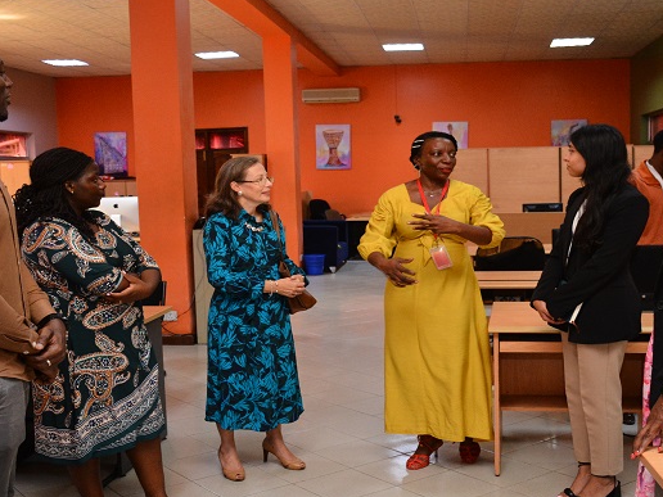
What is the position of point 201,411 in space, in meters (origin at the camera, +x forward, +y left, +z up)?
(4.98, 0.84, -1.06)

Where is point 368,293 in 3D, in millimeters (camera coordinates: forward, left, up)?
(9886, -473, -580)

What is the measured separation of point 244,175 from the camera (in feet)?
11.9

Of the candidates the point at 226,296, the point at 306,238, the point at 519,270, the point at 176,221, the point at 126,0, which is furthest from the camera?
the point at 306,238

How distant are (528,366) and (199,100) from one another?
1238cm

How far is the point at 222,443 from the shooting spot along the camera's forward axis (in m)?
3.85

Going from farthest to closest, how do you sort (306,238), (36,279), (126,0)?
(306,238) > (126,0) > (36,279)

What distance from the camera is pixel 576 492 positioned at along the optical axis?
3.36 metres

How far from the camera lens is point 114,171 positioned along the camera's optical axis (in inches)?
613

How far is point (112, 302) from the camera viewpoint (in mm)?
2996

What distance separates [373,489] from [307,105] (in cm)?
1210

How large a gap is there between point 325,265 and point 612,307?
920 centimetres

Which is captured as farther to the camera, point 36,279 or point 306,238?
point 306,238

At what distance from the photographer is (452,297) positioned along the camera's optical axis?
12.0ft

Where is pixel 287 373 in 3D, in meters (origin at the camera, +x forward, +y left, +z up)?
(3.74, 0.22, -0.61)

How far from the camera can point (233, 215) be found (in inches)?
144

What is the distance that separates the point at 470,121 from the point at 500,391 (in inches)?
445

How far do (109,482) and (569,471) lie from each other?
2.25 m

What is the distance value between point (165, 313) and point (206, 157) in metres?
11.6

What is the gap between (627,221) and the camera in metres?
3.05

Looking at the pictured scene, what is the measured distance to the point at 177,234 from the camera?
6800 mm

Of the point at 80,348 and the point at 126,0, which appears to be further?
the point at 126,0

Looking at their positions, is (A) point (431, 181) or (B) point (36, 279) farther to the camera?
(A) point (431, 181)
